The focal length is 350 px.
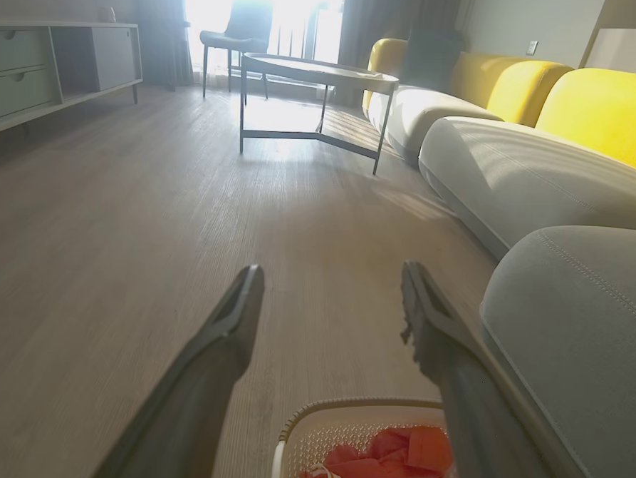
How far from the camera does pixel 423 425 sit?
500 mm

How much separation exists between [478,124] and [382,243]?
0.731 metres

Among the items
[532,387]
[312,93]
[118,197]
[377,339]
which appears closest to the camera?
[532,387]

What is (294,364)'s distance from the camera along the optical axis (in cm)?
72.1

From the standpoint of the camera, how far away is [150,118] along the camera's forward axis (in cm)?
215.9

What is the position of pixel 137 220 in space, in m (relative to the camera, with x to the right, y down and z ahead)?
(-0.572, -0.061, 1.134)

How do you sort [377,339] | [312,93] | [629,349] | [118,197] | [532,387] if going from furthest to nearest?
[312,93] → [118,197] → [377,339] → [532,387] → [629,349]

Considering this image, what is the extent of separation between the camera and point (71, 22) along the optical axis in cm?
158.0

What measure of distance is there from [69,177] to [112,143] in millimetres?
420

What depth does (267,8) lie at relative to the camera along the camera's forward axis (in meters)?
2.995

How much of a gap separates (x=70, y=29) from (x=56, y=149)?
2.036ft

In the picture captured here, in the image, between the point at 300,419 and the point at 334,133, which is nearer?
the point at 300,419

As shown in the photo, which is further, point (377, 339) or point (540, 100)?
point (540, 100)

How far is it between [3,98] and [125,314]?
1097 mm

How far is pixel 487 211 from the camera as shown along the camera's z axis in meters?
1.110

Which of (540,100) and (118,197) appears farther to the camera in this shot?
(540,100)

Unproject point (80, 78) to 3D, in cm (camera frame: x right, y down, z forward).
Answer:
(-120.6, -81.1, 178.0)

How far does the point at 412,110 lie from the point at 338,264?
1.246m

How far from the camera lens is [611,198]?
2.573ft

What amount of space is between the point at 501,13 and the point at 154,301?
10.950 feet

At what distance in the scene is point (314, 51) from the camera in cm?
352.6

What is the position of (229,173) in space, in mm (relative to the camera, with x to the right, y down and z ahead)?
(-388, -292, 1553)

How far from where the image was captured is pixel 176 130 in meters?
2.015
